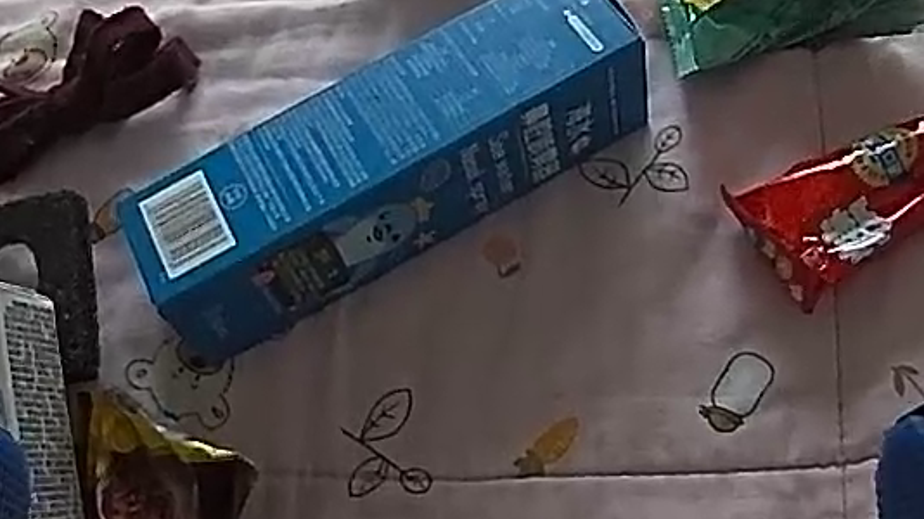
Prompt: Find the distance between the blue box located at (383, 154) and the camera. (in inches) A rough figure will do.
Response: 13 in

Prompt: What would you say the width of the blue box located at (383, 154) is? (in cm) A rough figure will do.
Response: 6 cm

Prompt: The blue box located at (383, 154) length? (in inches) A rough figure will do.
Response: 7 in

